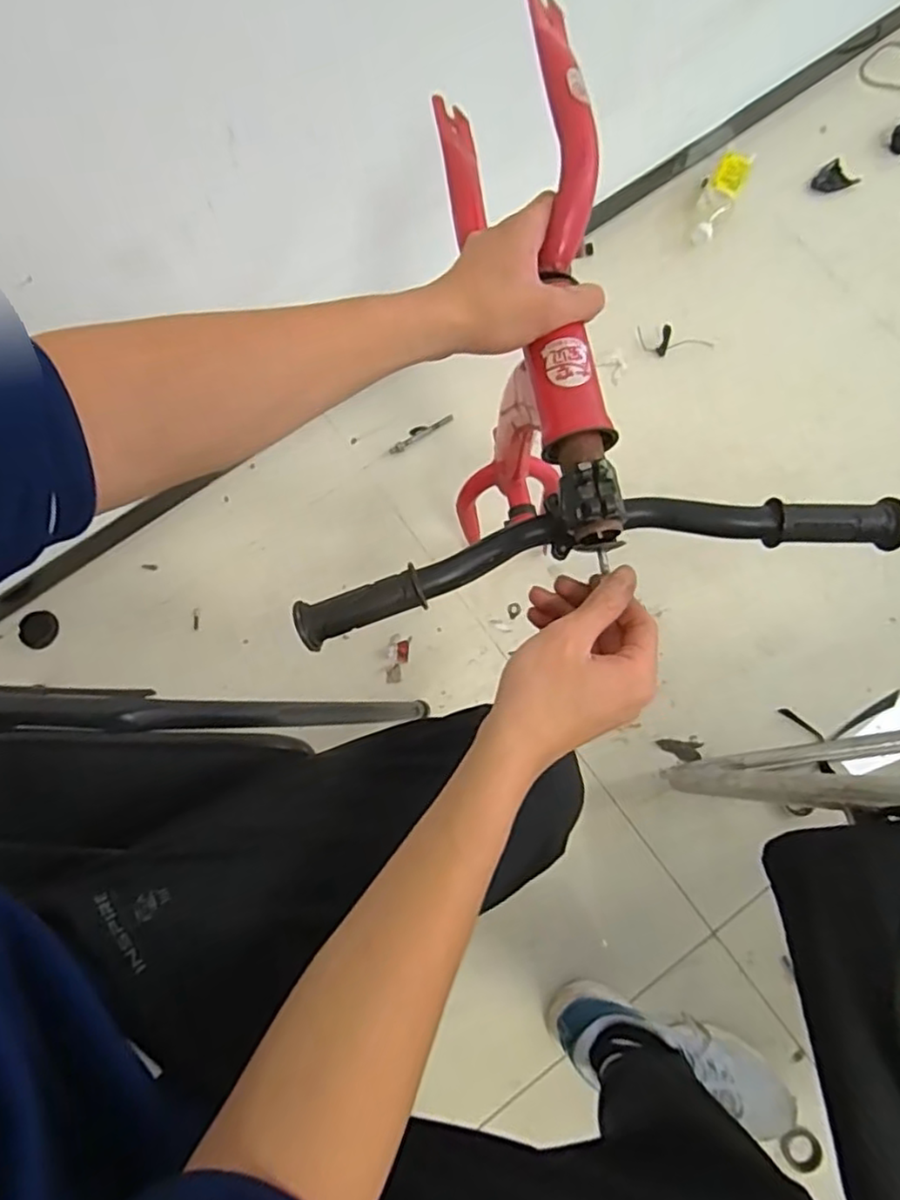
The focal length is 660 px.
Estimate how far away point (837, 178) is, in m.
1.080
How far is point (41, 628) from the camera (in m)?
0.950
